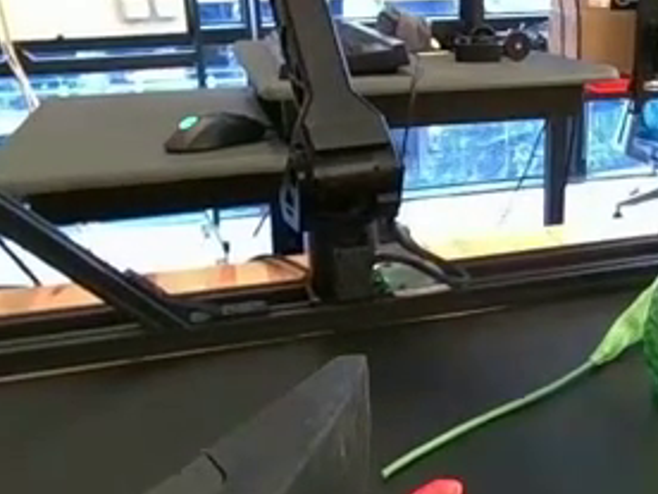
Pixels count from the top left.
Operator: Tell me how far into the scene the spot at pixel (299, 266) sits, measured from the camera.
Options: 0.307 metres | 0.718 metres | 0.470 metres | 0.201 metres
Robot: 0.718 metres
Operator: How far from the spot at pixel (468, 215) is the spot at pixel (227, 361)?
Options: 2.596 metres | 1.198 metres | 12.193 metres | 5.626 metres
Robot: 2.596 metres
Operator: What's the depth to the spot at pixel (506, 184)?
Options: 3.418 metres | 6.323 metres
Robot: 3.418 metres
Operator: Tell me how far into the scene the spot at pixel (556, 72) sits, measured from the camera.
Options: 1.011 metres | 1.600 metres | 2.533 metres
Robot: 1.011 metres
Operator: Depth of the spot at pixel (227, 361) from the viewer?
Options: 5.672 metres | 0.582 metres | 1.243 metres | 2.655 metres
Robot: 0.582 metres
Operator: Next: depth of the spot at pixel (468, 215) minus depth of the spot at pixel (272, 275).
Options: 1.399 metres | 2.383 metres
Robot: 2.383 metres
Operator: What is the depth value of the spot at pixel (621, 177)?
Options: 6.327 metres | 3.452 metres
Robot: 3.452 metres
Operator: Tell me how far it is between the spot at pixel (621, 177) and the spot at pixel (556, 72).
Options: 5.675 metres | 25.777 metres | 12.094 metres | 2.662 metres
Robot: 2.662 metres
